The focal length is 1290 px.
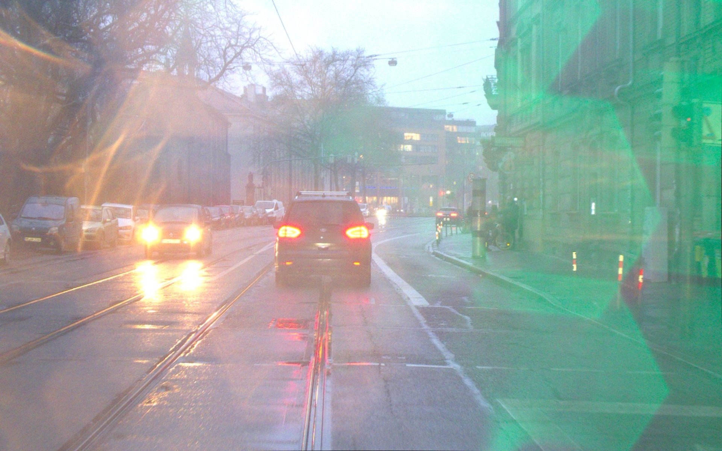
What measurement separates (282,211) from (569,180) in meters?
16.7

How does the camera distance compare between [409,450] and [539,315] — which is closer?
[409,450]

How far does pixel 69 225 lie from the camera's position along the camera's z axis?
128 ft

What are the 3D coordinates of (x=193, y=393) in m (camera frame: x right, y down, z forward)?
(-1.36, 1.41, 10.61)

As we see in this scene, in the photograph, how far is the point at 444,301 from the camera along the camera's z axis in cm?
2117

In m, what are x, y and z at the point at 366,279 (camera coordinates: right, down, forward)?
(0.14, 1.07, 23.75)

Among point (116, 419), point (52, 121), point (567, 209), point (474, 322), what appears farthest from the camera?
point (52, 121)

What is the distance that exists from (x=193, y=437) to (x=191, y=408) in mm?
1286

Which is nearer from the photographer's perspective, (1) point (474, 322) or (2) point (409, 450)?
(2) point (409, 450)

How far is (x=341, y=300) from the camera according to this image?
2369 centimetres

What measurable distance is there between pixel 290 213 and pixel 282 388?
1308cm

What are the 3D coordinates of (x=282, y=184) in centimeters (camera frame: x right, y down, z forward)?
(-140, -67, 2386)

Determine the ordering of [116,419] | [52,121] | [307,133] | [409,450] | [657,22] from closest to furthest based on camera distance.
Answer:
[409,450]
[116,419]
[657,22]
[307,133]
[52,121]

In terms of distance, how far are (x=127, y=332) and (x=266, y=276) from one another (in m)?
8.62

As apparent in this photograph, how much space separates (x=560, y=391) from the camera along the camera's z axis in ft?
36.2

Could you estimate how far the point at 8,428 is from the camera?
858 cm

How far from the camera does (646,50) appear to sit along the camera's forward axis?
40.9ft

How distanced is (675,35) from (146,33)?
45.4 m

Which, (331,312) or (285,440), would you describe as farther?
(331,312)

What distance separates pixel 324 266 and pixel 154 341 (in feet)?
31.0

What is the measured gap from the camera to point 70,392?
33.8 ft

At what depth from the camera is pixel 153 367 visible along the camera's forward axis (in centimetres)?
1201

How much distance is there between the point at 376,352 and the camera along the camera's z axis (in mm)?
13629
